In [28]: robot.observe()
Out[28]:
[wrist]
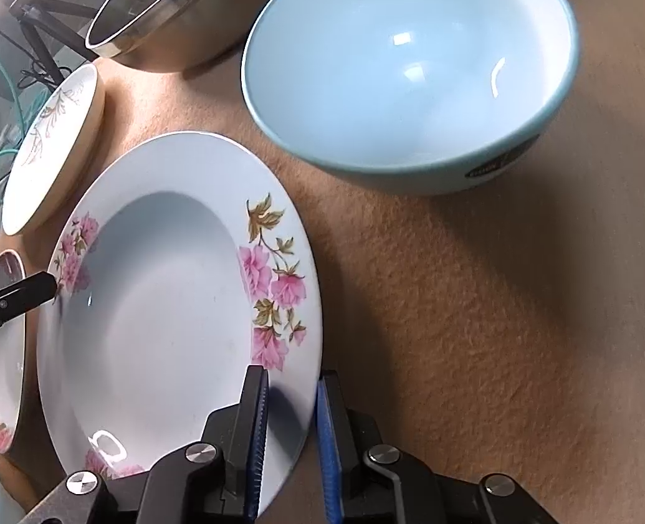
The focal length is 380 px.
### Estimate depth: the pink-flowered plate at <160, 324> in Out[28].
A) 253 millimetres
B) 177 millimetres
B

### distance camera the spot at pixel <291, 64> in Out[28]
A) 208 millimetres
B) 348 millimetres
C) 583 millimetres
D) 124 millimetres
D

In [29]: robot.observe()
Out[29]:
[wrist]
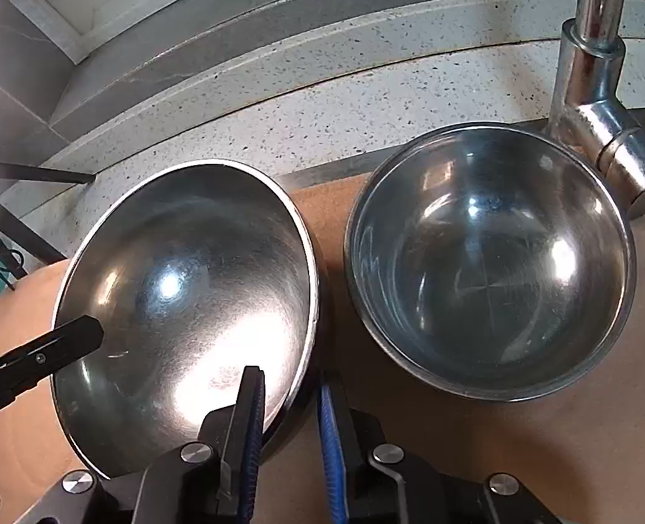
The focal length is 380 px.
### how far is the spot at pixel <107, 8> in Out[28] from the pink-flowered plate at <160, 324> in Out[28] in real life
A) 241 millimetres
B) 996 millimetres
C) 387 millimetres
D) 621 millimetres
A

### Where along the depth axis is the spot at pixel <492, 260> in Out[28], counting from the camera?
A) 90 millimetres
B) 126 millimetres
B

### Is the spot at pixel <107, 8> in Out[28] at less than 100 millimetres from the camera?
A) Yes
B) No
B

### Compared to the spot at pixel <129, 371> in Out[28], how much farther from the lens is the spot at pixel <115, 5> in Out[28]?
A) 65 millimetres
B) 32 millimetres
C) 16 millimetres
B

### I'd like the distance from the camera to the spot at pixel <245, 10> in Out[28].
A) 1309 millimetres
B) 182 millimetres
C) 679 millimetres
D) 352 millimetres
B

